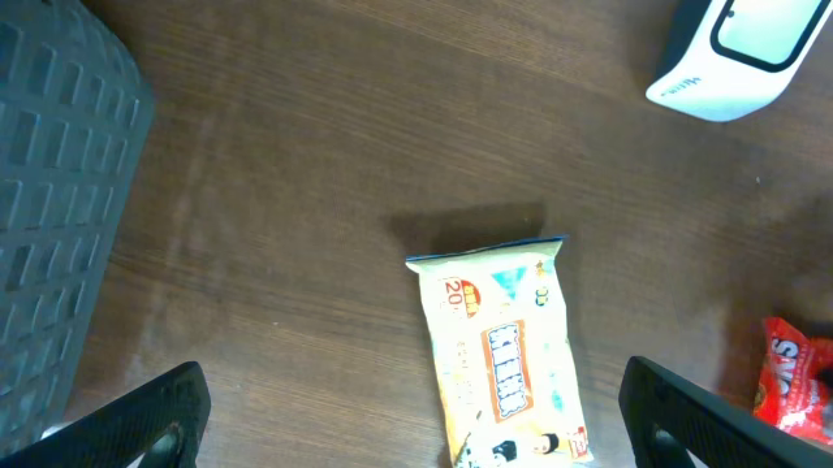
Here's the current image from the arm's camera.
If this shot were displayed unmirrored, unlike a selfie preview, is the packet at [490, 290] on the left or right of the white scanner at [742, 39]?
[1] left
[2] right
1
A horizontal line sweeps up the photo from the bottom edge. Which of the white scanner at [742, 39] or the packet at [490, 290] does it touch first?
[1] the packet
[2] the white scanner
1
Would shifting the white scanner at [742, 39] a little to the left in the picture bring it closer to the packet at [490, 290] there?
[1] no
[2] yes
2
